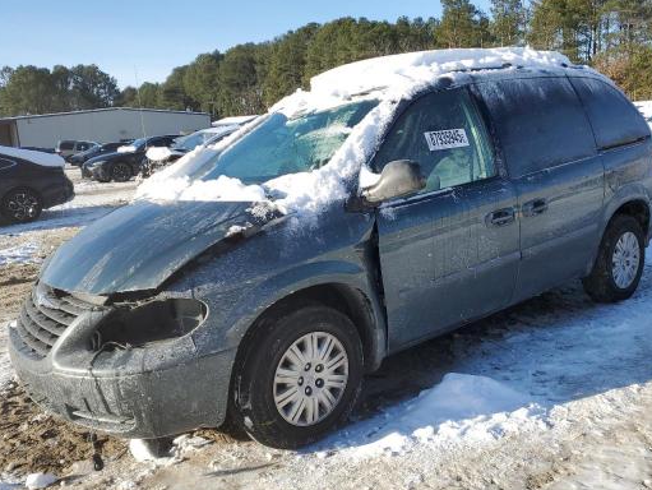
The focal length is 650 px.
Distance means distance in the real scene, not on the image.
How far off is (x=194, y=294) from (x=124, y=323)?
376mm

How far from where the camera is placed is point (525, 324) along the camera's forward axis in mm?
4899

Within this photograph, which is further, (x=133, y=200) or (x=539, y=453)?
(x=133, y=200)

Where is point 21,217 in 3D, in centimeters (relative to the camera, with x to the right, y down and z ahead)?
(-609, -54, 1336)

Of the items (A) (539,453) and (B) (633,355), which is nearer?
(A) (539,453)

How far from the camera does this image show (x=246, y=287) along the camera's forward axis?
9.91 feet

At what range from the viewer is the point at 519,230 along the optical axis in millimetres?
4140

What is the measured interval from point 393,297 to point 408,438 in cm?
74

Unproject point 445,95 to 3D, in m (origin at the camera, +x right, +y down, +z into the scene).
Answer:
(0.74, -0.93, 4.01)

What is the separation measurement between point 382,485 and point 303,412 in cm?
56

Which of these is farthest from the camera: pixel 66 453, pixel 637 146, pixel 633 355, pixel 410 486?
pixel 637 146

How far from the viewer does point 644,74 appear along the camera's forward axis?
44097mm

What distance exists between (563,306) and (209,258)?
3374 millimetres

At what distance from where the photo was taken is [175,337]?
9.76ft

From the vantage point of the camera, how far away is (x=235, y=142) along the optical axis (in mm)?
4607

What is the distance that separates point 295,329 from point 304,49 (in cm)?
7797

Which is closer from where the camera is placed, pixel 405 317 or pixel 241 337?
pixel 241 337

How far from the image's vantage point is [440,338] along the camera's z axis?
4.72 meters

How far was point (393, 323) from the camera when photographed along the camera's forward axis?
3.58 meters

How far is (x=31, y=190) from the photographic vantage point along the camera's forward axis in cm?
1345

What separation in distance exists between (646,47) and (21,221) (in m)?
47.5

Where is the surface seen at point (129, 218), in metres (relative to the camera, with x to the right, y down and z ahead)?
(-1.10, -0.15, 3.70)

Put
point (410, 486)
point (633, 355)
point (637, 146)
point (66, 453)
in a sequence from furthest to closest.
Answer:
point (637, 146) → point (633, 355) → point (66, 453) → point (410, 486)
